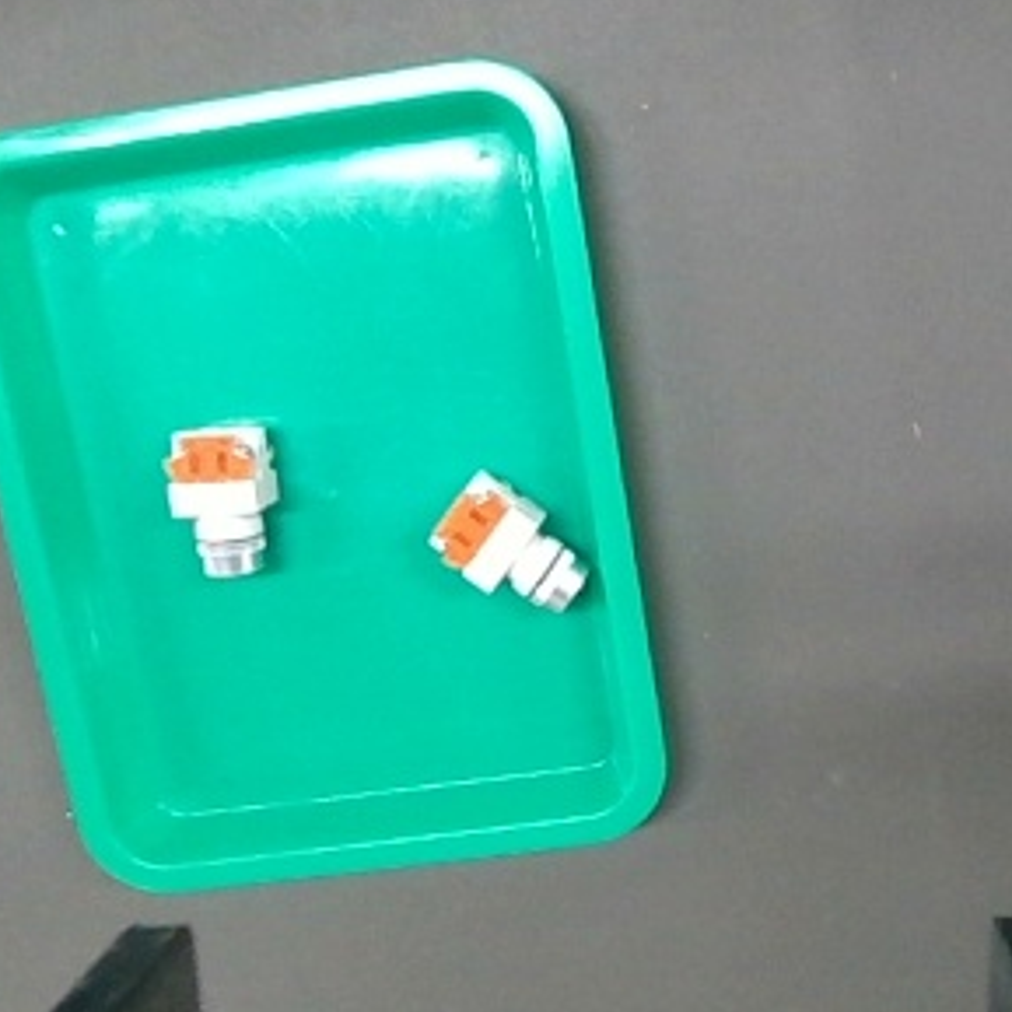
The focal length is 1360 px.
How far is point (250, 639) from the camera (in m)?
0.607
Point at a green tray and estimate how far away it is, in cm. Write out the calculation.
Position in the image: (344, 264)
Opposite edges: (239, 99), (361, 867)
Apparent size = √((361 − 239)² + (867 − 99)²) = 778 px
Physical size ≈ 33.0 cm
Distance = focal length × physical size ÷ apparent size = 1360 × 33.0 ÷ 778 = 57.7 cm
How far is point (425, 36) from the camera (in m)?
0.556
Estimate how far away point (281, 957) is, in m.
0.638
